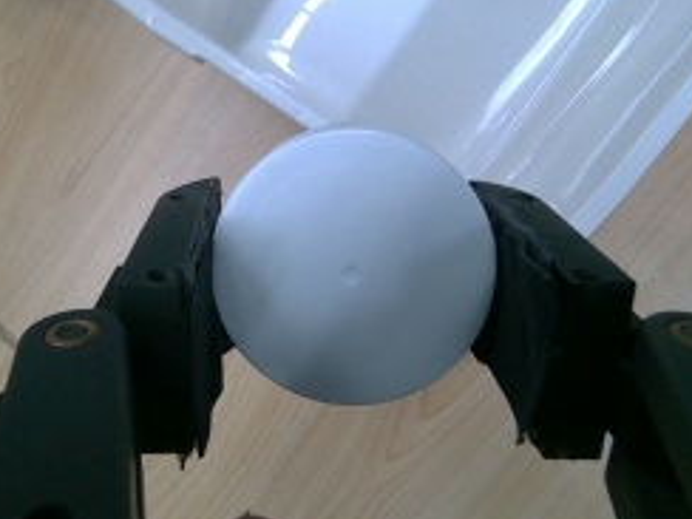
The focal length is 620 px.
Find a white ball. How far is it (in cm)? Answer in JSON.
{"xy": [353, 242], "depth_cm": 9.2}
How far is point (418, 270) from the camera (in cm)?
9.2
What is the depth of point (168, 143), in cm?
31.9
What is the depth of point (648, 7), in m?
0.279
